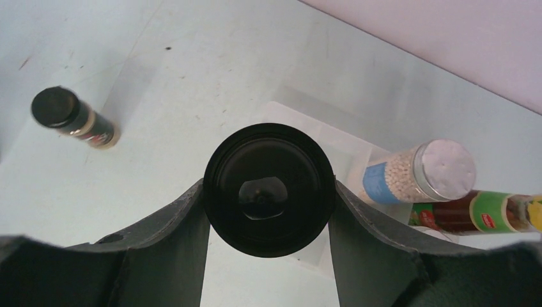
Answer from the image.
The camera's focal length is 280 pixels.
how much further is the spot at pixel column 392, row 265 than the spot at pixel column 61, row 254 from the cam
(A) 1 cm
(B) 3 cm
(B) 3 cm
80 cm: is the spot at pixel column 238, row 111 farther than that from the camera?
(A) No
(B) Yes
(A) No
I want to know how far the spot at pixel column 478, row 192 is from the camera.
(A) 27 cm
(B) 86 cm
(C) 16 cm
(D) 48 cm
(A) 27 cm
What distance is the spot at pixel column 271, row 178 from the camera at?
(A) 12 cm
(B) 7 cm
(A) 12 cm
